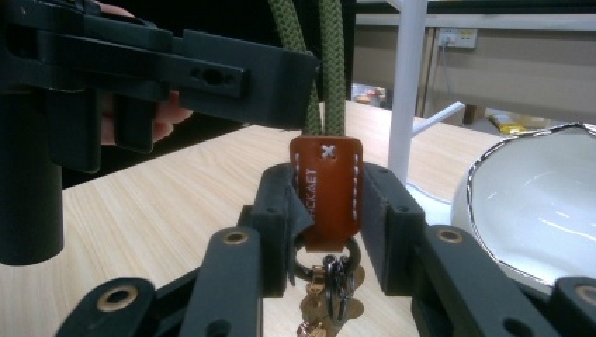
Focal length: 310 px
Between the spot at pixel (x=100, y=236) and the spot at pixel (x=40, y=292), what's closest to the camera? Tell me briefly.
Answer: The spot at pixel (x=40, y=292) is closer to the camera.
camera-to-spot at pixel (x=456, y=106) minus camera-to-spot at pixel (x=366, y=190)? Tell me briefly.
Answer: 18.2 centimeters.
How much distance separates the camera from the spot at pixel (x=541, y=52)? Tell me briefly.
Answer: It's about 126.5 centimeters away.
How far back from the lens is the spot at pixel (x=593, y=156)? Tell me briefly.
Answer: About 19.7 centimeters from the camera.
